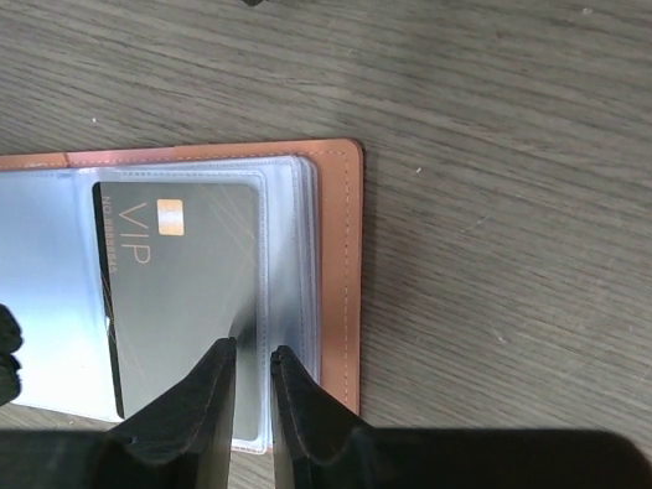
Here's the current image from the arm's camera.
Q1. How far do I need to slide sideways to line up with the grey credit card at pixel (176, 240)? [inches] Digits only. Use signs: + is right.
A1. -0.9

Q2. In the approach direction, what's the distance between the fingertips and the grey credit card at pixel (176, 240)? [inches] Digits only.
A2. 1.0

